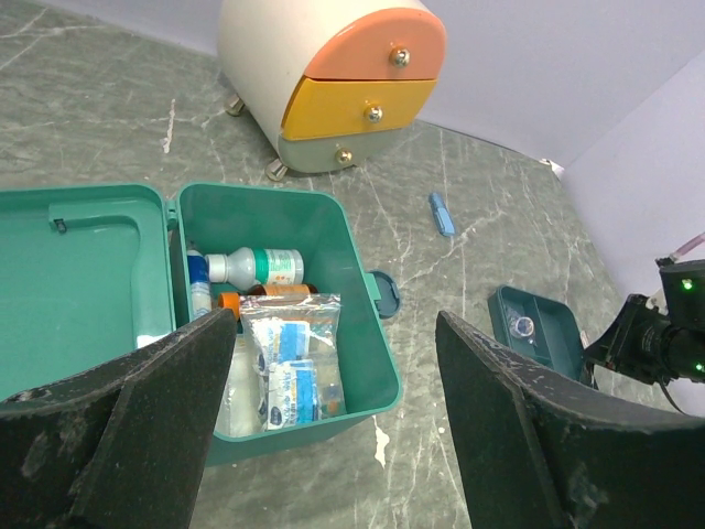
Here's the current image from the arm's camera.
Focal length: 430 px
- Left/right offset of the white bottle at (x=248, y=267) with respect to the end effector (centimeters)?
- Left 11 centimeters.
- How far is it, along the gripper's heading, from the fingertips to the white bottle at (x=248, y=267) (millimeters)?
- About 200 millimeters.
